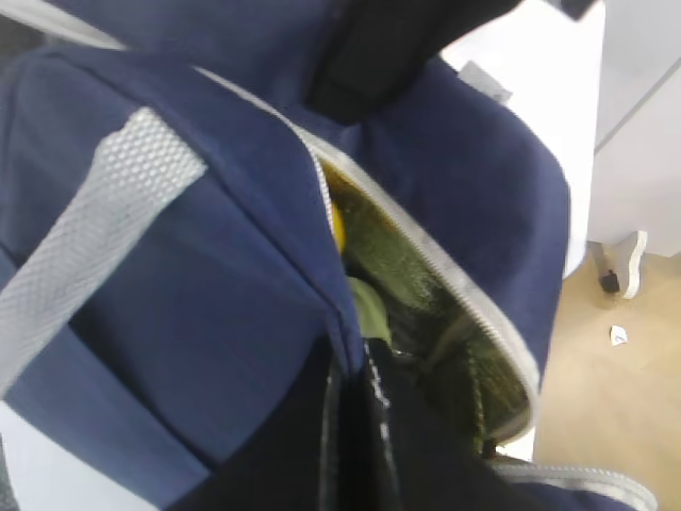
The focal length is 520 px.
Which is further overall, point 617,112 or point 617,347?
point 617,347

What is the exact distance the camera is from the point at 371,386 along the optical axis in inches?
3.64

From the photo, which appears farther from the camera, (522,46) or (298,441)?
(522,46)

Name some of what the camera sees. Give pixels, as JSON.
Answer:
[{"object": "lunch box", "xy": [368, 310]}]

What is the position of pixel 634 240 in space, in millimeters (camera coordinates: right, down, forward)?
(725, 5, 1304)

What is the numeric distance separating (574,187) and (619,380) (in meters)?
0.978

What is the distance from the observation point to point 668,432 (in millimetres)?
1202

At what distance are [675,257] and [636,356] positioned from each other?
1.114ft

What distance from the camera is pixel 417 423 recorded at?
0.267ft

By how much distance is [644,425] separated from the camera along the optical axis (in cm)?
119.8

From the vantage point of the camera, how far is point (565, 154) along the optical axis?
1.577 ft

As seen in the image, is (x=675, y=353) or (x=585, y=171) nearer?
(x=585, y=171)

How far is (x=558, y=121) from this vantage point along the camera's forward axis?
0.503 m

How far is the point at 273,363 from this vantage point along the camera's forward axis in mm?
114

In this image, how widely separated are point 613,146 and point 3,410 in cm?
108.6

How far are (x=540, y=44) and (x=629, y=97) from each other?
0.479 meters

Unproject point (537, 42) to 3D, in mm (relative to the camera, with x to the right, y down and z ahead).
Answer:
(211, -210, 565)

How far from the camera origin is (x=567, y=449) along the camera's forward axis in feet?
3.701
